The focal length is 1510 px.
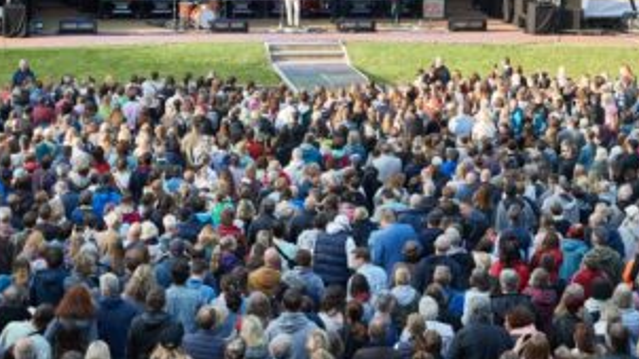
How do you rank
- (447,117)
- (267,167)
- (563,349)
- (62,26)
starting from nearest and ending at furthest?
(563,349) → (267,167) → (447,117) → (62,26)

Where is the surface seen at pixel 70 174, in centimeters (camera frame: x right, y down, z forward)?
(-221, -5, 1332)

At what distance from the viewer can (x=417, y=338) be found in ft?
27.7

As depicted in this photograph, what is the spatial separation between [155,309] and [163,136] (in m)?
7.04

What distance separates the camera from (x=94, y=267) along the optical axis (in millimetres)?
10088

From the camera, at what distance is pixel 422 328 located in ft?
28.1

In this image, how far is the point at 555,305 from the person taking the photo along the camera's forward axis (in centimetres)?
979

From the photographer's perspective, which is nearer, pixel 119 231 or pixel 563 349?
pixel 563 349

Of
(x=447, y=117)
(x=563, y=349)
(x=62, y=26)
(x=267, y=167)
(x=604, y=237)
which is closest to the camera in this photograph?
(x=563, y=349)

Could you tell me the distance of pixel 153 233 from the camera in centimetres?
1116

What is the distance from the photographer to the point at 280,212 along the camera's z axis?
38.9 ft

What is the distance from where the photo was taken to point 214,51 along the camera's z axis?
27.3 m

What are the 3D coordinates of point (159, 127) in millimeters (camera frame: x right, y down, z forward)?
(-1748, -567, 16413)

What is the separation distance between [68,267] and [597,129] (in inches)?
312

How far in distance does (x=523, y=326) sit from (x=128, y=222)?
13.2ft

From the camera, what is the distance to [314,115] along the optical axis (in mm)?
18312

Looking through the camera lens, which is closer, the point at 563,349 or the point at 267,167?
the point at 563,349

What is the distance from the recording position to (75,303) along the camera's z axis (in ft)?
28.9

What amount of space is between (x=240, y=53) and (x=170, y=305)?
17674 mm

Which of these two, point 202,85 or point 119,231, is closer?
point 119,231

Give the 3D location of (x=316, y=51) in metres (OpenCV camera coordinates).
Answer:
(-0.06, -2.37, 27.89)

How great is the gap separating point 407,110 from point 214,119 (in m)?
2.32

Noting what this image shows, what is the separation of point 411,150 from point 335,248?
4451 mm
